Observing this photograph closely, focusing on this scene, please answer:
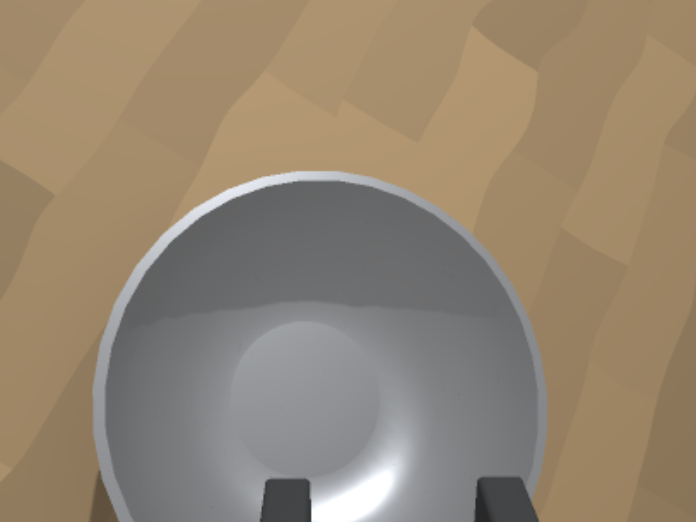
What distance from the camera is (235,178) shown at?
0.795 feet

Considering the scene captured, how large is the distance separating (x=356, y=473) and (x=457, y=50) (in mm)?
173

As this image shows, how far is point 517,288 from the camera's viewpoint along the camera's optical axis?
264mm

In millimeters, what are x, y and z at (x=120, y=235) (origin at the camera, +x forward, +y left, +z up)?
(226, 77, 9)

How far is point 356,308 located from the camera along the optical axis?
23.9 cm

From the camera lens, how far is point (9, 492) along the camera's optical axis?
0.199m

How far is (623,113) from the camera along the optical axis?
0.984ft

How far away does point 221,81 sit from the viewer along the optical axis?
0.250m

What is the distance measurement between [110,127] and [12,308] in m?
0.070

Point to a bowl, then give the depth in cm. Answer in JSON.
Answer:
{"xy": [317, 385], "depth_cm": 22.9}

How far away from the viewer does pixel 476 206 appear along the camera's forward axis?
0.268 m

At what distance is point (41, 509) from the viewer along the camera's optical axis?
0.200m

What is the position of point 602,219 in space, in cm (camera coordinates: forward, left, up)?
(28.3, -10.5, 1.7)

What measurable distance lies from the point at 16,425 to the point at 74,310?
0.127 feet
